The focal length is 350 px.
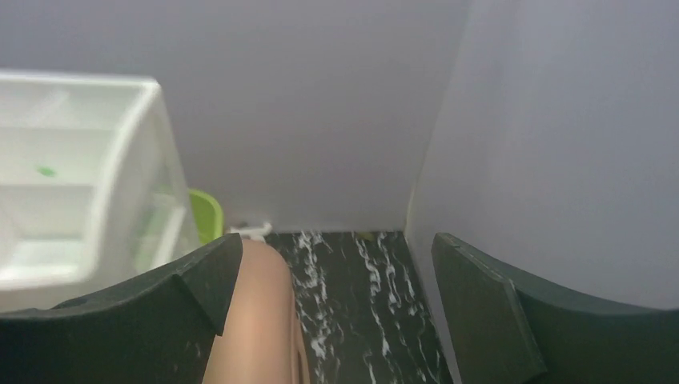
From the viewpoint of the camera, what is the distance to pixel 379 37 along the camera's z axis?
58.8cm

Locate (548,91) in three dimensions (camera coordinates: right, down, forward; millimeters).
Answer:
(241, -121, 399)

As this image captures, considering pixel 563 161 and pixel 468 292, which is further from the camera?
pixel 563 161

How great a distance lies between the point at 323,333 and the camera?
66.1 cm

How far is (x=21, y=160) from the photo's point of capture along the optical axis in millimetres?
292

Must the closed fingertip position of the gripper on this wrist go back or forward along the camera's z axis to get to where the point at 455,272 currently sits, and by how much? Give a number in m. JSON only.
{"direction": "back", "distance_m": 0.031}

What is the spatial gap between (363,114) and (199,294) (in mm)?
609

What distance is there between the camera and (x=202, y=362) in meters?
0.108

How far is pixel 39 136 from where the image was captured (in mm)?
282

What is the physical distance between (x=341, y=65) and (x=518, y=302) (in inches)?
23.39

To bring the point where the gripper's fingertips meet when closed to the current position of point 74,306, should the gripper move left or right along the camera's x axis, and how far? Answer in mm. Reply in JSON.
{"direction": "left", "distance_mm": 55}

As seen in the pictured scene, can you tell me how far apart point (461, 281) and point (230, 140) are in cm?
63.7

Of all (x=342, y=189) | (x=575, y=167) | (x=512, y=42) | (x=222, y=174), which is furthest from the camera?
(x=342, y=189)

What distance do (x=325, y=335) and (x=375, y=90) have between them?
47.3cm

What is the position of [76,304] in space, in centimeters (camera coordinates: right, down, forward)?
(-6.0, 2.5, 7.9)

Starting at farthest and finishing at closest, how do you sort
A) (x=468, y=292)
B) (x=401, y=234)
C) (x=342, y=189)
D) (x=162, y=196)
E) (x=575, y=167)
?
(x=401, y=234), (x=342, y=189), (x=575, y=167), (x=162, y=196), (x=468, y=292)

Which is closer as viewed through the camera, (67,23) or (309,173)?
(67,23)

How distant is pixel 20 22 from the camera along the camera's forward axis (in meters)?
0.512

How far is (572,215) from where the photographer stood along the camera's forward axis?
36.7 cm

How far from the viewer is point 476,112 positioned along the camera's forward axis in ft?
1.814

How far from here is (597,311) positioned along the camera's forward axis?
0.198 feet

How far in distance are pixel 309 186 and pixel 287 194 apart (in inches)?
2.19

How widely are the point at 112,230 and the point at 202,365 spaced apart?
0.476ft

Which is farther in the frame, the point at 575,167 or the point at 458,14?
the point at 458,14

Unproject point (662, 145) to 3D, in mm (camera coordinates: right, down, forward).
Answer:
(261, -41, 278)

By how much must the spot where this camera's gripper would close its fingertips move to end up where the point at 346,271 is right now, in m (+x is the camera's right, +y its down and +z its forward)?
(0.015, 0.150, 0.624)

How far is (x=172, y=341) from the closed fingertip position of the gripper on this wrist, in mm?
75
